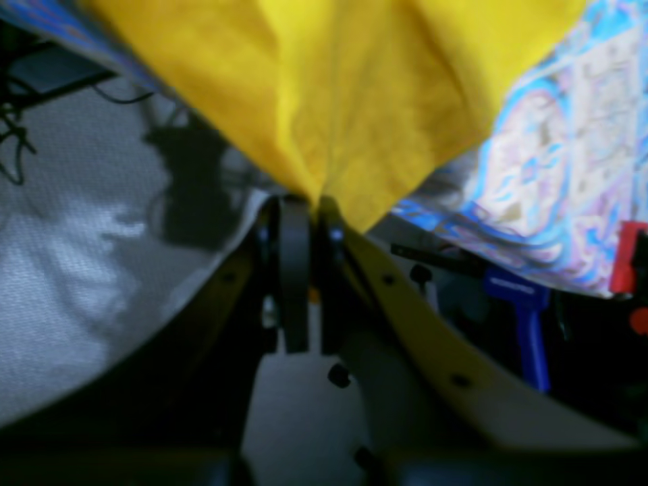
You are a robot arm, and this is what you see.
- Looking at this photo, is the red clamp at (626, 257) farther from the camera than the spot at pixel (577, 207)? Answer yes or no.
- yes
- How far away from the viewer does the spot at pixel (557, 125) sit, in metres? No need to be exact.
- around 0.21 m
- Pick the nearer of the spot at pixel (543, 111) and the spot at pixel (128, 138).
- the spot at pixel (543, 111)
- Checking: how far is the spot at pixel (576, 181) from my camera right now, in metres? No need to be exact.
- around 0.23 m
